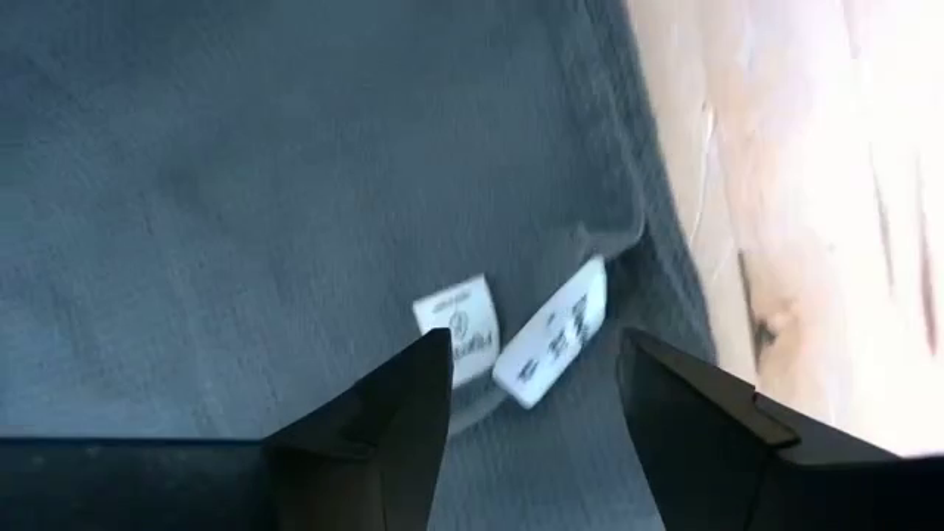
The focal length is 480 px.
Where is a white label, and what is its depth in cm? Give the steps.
Pixel: (457, 309)
Edge pixels: (446, 290), (482, 374)
Size in the image = √((482 - 446)² + (374 - 290)²) = 91 px
Real size ≈ 3.1 cm
Depth = focal length × real size / size in the image = 480 × 3.1 / 91 = 16.4 cm
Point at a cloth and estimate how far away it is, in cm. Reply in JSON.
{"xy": [286, 160], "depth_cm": 16.8}
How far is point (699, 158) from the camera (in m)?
0.158
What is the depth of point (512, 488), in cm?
15.9
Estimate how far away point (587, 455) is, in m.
0.158
